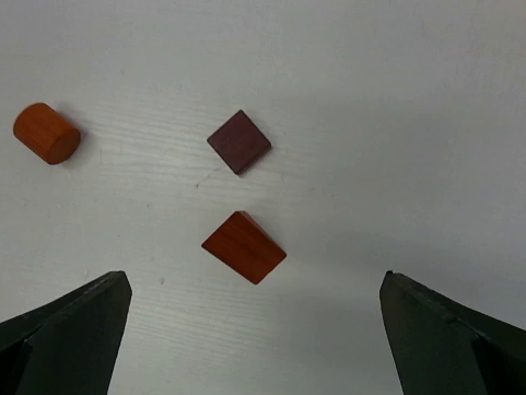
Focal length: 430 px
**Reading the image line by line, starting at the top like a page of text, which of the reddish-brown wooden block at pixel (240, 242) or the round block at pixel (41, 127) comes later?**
the reddish-brown wooden block

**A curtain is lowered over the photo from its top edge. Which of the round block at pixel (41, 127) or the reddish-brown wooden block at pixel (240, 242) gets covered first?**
the round block

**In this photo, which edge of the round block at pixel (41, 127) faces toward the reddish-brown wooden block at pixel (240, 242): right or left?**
right

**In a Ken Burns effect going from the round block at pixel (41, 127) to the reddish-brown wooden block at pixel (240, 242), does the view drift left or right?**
right

